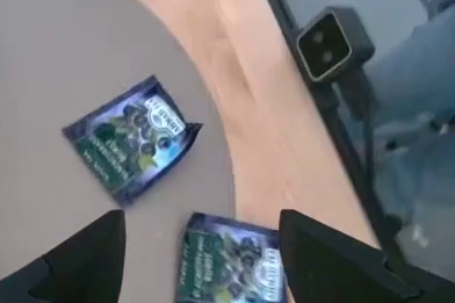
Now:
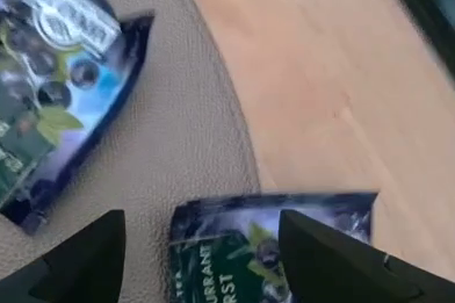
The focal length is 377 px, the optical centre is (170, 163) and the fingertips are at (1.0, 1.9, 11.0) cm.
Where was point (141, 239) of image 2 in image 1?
[172, 223]
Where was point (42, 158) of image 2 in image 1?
[137, 175]
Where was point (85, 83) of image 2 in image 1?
[163, 147]
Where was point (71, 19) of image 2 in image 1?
[163, 117]
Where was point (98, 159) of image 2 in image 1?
[161, 182]
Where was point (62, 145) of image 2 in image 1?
[147, 172]
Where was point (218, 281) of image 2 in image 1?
[204, 256]
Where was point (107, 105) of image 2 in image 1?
[171, 159]
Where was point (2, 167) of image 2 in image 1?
[119, 175]
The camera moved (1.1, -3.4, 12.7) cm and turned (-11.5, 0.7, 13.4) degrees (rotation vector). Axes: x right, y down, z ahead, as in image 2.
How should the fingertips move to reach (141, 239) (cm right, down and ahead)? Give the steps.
Match in image 1: (172, 223)
Lens distortion: small
Corrected for the turn = (172, 223) rotated by (11.5, -0.7, -13.4) degrees = (172, 146)
Disparity in y = 146 − 239 = -93 px
Pixels from centre = 146 − 163 = -17 px
Depth = (focal length × move down − pixels from centre × move ahead) / disparity = (377 × (-3.4) − (-17) × 12.7) / (-93) = (-1281.8 − (-215.9)) / (-93) = -1065.9 / (-93) = 11.5 cm
Right of the camera = (x − centre x) × depth / focal length = (141 − 170) × 11.5 / 377 = -0.9 cm
Down from the camera = (y − centre y) × depth / focal length = (239 − 163) × 11.5 / 377 = 2.3 cm
Offset = (right, down, depth) − fingertips = (-0.9, 2.3, 11.5) − (1.0, 1.9, 11.0) = (-1.9, 0.4, 0.5) cm
Between the fingers? yes
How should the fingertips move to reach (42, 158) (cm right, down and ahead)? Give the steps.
Match in image 1: (137, 175)
Lens distortion: small
Corrected for the turn = (137, 175) rotated by (11.5, -0.7, -13.4) degrees = (127, 107)
Disparity in x = 127 − 42 = 85 px
Pixels from centre = 127 − 170 = -43 px
Depth = (focal length × move right − pixels from centre × move ahead) / disparity = (377 × 1.1 − (-43) × 12.7) / 85 = (414.7 − (-546.1)) / 85 = 960.8 / 85 = 11.3 cm
Right of the camera = (x − centre x) × depth / focal length = (42 − 170) × 11.3 / 377 = -3.8 cm
Down from the camera = (y − centre y) × depth / focal length = (158 − 163) × 11.3 / 377 = -0.1 cm
Offset = (right, down, depth) − fingertips = (-3.8, -0.1, 11.3) − (1.0, 1.9, 11.0) = (-4.8, -2.0, 0.3) cm
Between the fingers? no
